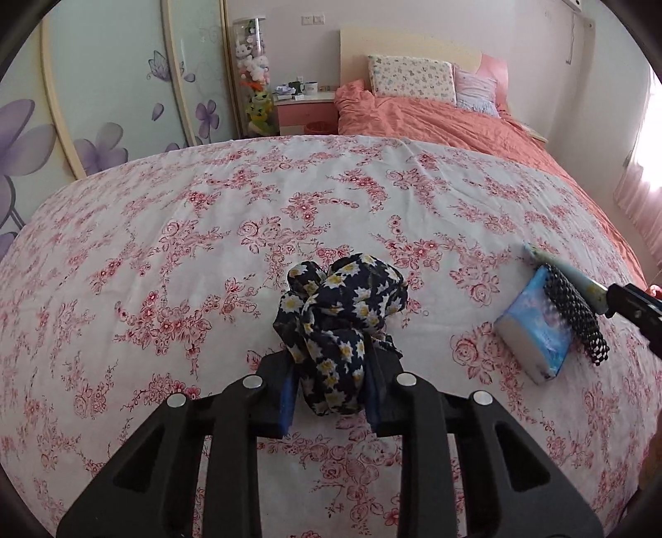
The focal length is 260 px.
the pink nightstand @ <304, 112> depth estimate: 153.5 centimetres
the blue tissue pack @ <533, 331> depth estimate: 10.5 centimetres
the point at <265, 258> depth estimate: 16.9 centimetres
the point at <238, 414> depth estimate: 5.9 centimetres
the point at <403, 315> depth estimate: 14.0 centimetres
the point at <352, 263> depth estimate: 10.1 centimetres
